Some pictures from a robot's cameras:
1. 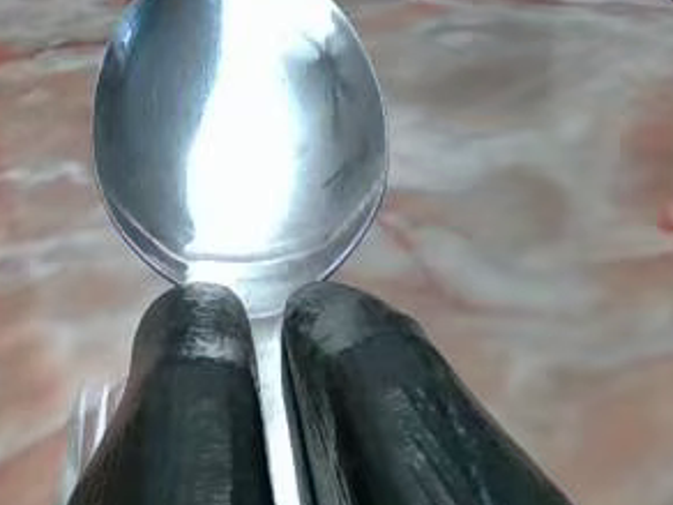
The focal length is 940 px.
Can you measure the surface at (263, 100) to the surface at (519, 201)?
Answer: 9.6 inches.
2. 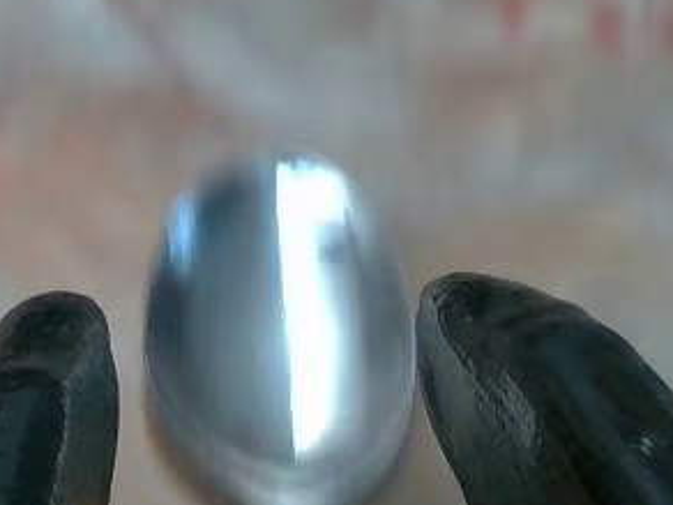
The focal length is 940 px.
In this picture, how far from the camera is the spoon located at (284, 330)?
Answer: 5.6 inches.
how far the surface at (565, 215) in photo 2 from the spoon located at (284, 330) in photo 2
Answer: 2.5 inches.
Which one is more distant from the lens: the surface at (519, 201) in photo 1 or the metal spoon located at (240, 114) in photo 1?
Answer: The surface at (519, 201) in photo 1.
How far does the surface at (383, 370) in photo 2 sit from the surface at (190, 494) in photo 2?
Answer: 1.4 inches.
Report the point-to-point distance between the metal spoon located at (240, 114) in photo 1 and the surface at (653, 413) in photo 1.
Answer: 6.9 inches.
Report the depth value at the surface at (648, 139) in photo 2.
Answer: 7.9 inches.
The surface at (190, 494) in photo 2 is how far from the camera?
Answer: 5.0 inches.
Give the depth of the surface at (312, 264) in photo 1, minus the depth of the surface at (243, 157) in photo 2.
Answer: -2.3 inches.
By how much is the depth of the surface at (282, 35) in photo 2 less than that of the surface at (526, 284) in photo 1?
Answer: 3.8 inches.
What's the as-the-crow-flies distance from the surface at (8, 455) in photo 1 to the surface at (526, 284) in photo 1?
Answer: 6.7 inches.
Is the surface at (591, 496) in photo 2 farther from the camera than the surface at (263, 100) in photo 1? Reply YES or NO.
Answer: NO.
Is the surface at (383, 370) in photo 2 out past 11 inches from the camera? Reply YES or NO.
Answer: NO.
